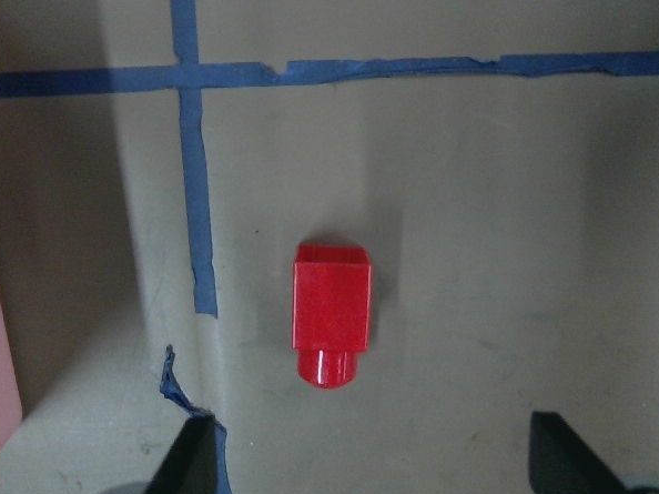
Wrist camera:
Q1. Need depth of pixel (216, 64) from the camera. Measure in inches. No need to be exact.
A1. about 8 in

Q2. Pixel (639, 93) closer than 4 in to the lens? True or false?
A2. false

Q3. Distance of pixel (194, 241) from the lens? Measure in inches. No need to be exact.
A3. about 9 in

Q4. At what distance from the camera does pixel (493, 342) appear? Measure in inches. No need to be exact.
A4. about 9 in

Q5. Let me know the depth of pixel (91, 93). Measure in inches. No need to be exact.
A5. about 8 in

